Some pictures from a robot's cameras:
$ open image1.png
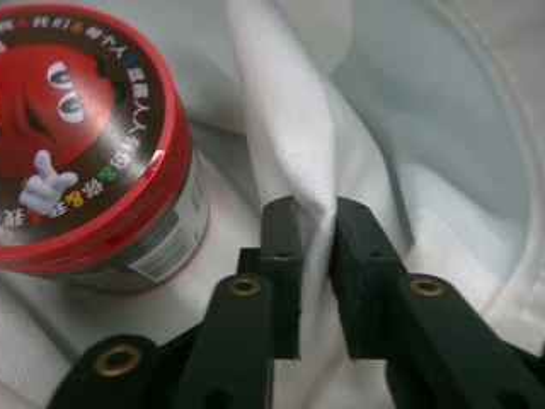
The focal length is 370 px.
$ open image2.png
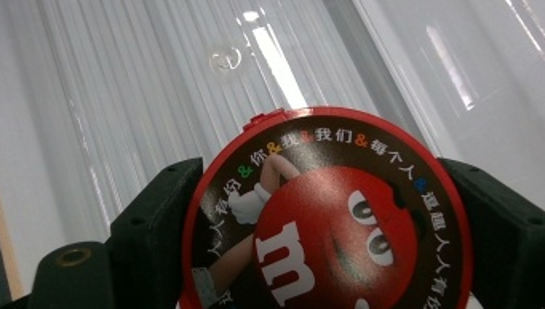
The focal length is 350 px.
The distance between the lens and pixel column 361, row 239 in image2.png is 64mm.
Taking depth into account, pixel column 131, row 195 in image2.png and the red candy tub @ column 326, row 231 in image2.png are 117mm apart.
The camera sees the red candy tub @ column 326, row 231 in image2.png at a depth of 65mm.
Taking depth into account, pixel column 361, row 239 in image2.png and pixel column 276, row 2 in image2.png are 150mm apart.
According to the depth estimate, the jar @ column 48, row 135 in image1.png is 78mm from the camera.
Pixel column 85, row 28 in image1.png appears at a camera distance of 89mm.
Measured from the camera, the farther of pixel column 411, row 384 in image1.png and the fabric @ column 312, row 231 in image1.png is the fabric @ column 312, row 231 in image1.png.
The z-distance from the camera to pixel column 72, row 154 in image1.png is 77mm.
